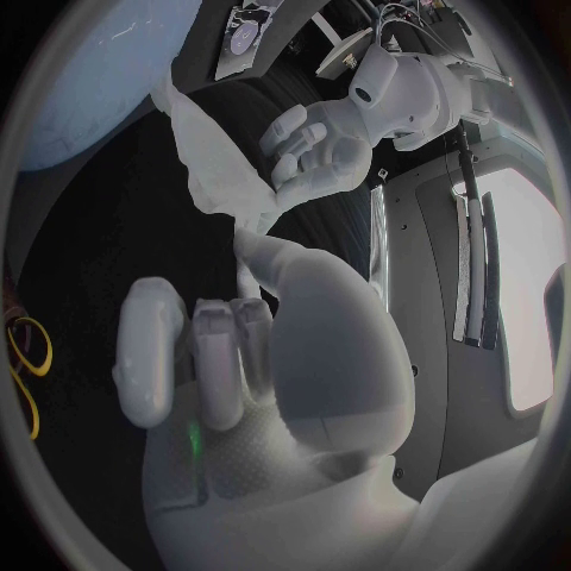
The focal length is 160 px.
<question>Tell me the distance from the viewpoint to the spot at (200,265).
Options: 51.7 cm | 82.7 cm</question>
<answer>51.7 cm</answer>
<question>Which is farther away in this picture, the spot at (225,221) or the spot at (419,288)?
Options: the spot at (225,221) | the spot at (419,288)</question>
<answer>the spot at (419,288)</answer>
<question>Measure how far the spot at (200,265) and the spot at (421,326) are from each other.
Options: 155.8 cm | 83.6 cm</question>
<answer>155.8 cm</answer>
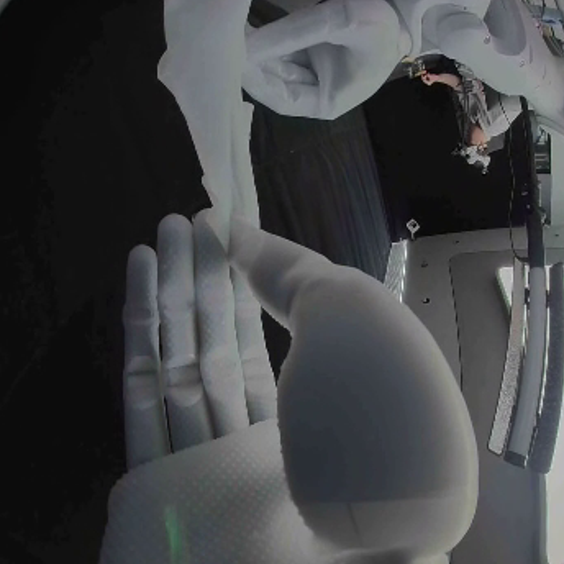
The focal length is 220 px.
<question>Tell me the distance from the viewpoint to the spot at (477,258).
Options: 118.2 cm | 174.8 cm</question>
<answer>174.8 cm</answer>
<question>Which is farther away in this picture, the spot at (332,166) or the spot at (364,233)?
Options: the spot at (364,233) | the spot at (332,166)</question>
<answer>the spot at (364,233)</answer>
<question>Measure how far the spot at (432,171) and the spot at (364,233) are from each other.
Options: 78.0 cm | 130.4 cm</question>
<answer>130.4 cm</answer>
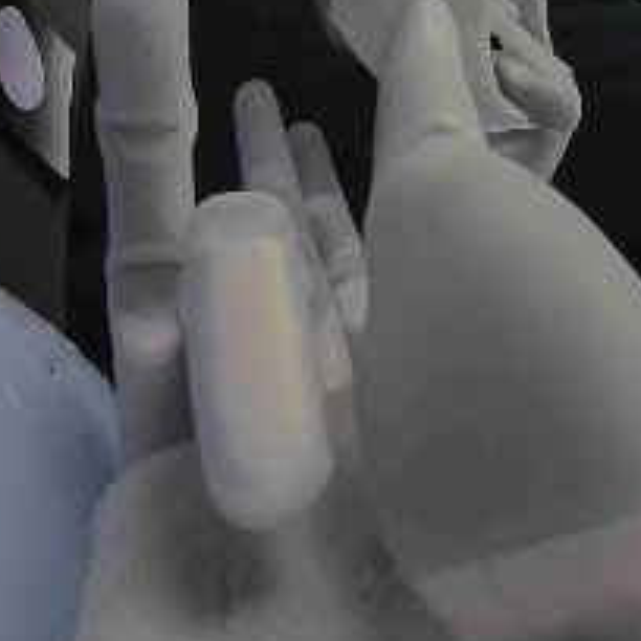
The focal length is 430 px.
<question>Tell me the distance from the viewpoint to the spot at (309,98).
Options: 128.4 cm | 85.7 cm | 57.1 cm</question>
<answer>85.7 cm</answer>
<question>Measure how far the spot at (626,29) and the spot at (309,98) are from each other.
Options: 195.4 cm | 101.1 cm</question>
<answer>101.1 cm</answer>
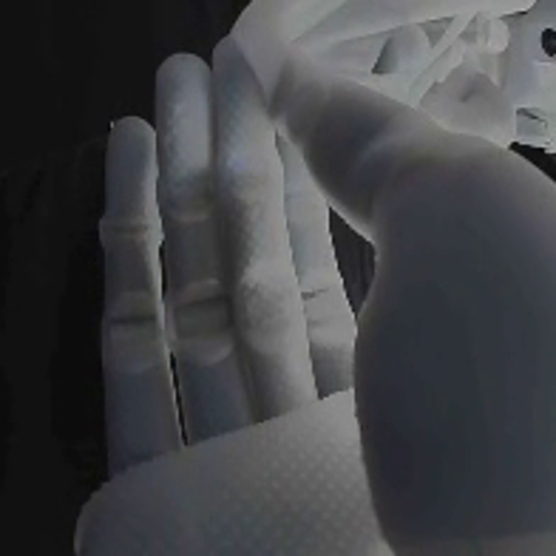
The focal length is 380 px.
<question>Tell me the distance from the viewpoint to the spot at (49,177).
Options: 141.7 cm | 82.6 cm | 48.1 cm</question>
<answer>48.1 cm</answer>
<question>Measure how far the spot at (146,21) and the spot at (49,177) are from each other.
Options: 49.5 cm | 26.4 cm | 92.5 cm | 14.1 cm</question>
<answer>26.4 cm</answer>
